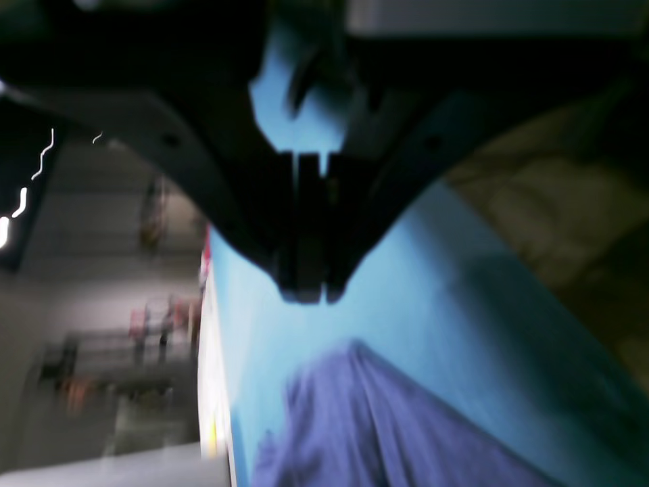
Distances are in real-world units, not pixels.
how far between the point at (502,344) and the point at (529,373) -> 1.2 cm
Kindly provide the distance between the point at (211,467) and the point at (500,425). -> 77.6 cm
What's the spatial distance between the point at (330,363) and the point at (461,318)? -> 12.2 cm
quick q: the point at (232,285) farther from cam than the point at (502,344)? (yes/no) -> yes
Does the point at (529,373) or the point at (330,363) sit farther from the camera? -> the point at (330,363)
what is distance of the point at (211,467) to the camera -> 74.3 cm
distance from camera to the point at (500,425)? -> 14.3 cm
